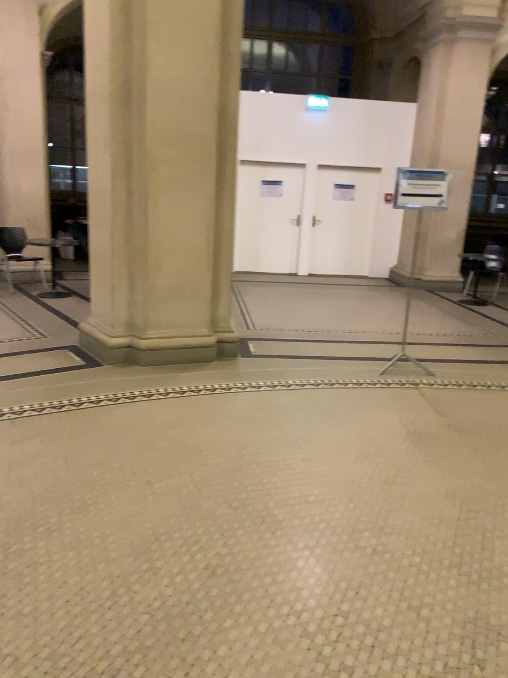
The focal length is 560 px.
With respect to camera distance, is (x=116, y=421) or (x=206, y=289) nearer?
(x=116, y=421)

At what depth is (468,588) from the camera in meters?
2.24

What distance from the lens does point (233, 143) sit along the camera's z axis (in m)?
4.83

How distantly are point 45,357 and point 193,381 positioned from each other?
1.34 metres

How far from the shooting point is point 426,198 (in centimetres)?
475

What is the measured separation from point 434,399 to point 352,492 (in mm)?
1720

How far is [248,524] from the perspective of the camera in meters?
2.59

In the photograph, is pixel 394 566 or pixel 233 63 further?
pixel 233 63

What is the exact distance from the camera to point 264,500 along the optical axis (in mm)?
2795

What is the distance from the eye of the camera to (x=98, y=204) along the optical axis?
184 inches

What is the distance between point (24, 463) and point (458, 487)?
2.35 metres

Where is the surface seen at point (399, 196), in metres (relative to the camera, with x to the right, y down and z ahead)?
(1.25, -1.15, 4.77)

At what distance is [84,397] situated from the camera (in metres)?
3.98

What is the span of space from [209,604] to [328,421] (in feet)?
6.25

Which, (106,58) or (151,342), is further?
(151,342)

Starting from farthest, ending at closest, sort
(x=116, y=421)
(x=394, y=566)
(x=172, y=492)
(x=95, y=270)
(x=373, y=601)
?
(x=95, y=270), (x=116, y=421), (x=172, y=492), (x=394, y=566), (x=373, y=601)

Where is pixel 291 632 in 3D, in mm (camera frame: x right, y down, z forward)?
(134, 1061, 1969)

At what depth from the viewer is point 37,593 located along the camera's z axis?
209 centimetres

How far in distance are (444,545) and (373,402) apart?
5.74ft

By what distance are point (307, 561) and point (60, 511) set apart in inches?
45.6

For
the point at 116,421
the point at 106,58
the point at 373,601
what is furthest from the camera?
the point at 106,58

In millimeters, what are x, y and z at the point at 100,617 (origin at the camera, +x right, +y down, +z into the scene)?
(-542, 1014, 1987)

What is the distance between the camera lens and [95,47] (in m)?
4.28
